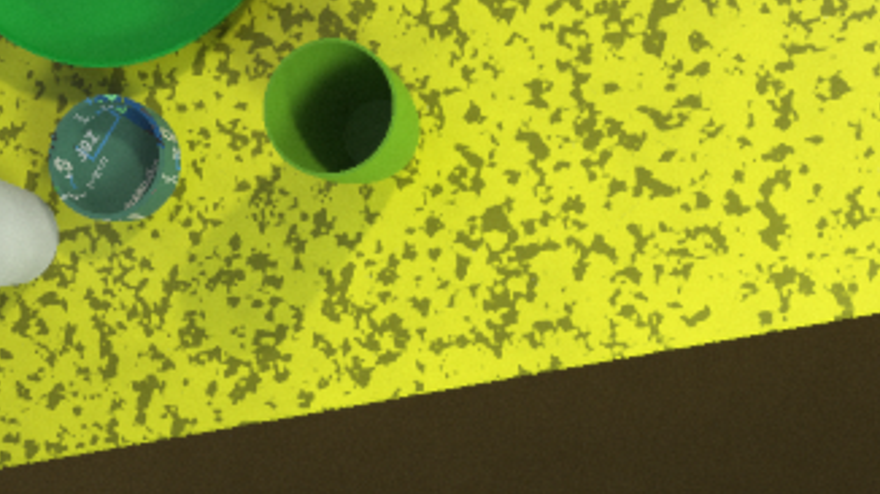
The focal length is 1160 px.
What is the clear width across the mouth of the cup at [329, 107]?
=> 5.3 cm
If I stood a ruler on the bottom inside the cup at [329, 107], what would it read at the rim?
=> 7.3 cm
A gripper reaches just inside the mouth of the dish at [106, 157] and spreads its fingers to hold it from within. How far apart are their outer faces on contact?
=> 5.4 cm
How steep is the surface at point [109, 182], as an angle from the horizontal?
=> 0°
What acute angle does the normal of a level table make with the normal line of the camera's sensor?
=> 13°
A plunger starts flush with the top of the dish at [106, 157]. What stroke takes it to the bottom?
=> 1.5 cm
